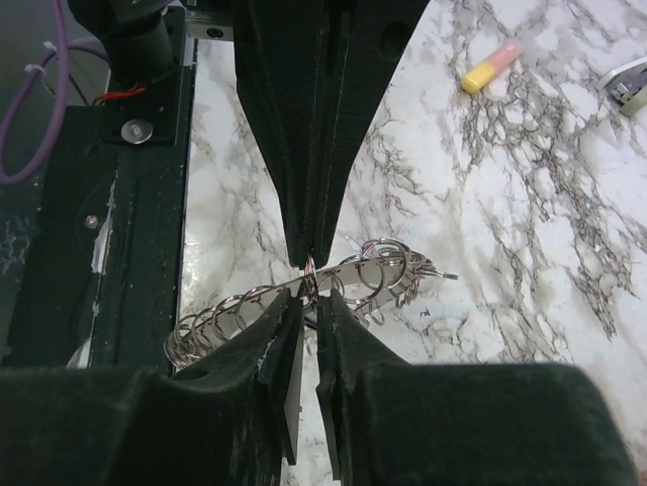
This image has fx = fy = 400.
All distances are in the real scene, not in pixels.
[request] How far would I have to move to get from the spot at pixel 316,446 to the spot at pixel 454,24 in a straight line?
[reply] Roughly 51.5 centimeters.
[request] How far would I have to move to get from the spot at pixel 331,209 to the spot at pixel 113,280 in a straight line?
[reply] Roughly 27.4 centimeters.
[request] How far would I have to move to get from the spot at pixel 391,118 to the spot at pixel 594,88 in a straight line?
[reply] Roughly 27.2 centimeters.
